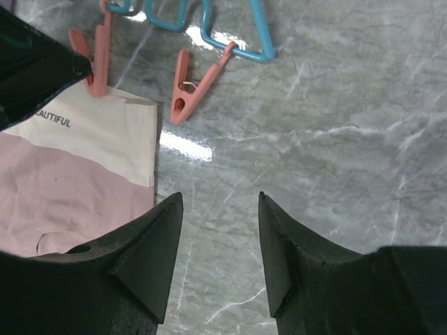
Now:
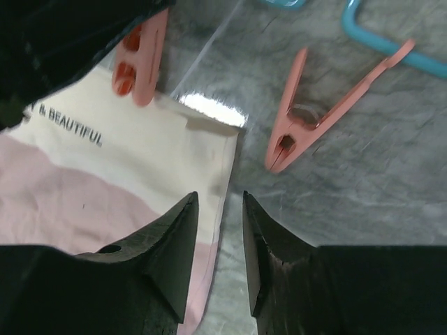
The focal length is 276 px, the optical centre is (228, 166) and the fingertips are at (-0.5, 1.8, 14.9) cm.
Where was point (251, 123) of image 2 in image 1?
[165, 97]
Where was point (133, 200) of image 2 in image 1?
[93, 166]
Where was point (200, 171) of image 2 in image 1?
[136, 133]
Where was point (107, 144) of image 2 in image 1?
[73, 126]
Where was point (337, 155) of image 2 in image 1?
[216, 111]
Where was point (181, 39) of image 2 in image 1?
[119, 51]
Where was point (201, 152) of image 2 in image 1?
[135, 120]
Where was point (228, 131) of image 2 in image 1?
[150, 103]
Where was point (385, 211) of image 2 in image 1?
[249, 142]
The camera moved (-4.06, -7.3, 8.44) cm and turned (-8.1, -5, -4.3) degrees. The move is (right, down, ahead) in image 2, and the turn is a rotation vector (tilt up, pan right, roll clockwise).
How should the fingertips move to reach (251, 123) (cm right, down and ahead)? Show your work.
In image 1: (165, 97)
Lens distortion: small
Corrected for the turn = (165, 97) rotated by (8.1, 5, 4.3) degrees = (195, 51)
Parallax in y = 51 − 123 = -72 px
Pixels from centre = 51 − 166 = -115 px
Depth = (focal length × move down − pixels from centre × move ahead) ÷ parallax = (276 × (-7.3) − (-115) × 8.44) ÷ (-72) = (-2014.8 − (-970.6)) ÷ (-72) = -1044.2 ÷ (-72) = 14.5 cm
Right of the camera = (x − centre x) × depth ÷ focal length = (251 − 228) × 14.5 ÷ 276 = 1.2 cm
Down from the camera = (y − centre y) × depth ÷ focal length = (123 − 166) × 14.5 ÷ 276 = -2.3 cm
From the fingertips = (right, down, depth) − fingertips = (1.2, -2.3, 14.5) − (-0.5, 1.8, 14.9) = (1.7, -4.1, -0.4) cm
If I closed now, would that point be between the fingertips? no
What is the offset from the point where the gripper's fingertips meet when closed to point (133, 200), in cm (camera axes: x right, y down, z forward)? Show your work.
In image 1: (93, 166)
Lens distortion: small
Corrected for the turn = (93, 166) rotated by (8.1, 5, 4.3) degrees = (122, 118)
Parallax in y = 118 − 200 = -82 px
Pixels from centre = 118 − 166 = -48 px
Depth = (focal length × move down − pixels from centre × move ahead) ÷ parallax = (276 × (-7.3) − (-48) × 8.44) ÷ (-82) = (-2014.8 − (-405.12)) ÷ (-82) = -1609.68 ÷ (-82) = 19.6 cm
Right of the camera = (x − centre x) × depth ÷ focal length = (133 − 228) × 19.6 ÷ 276 = -6.7 cm
Down from the camera = (y − centre y) × depth ÷ focal length = (200 − 166) × 19.6 ÷ 276 = 2.4 cm
From the fingertips = (right, down, depth) − fingertips = (-6.7, 2.4, 19.6) − (-0.5, 1.8, 14.9) = (-6.2, 0.6, 4.7) cm
If I closed now, would that point be between the fingertips? no
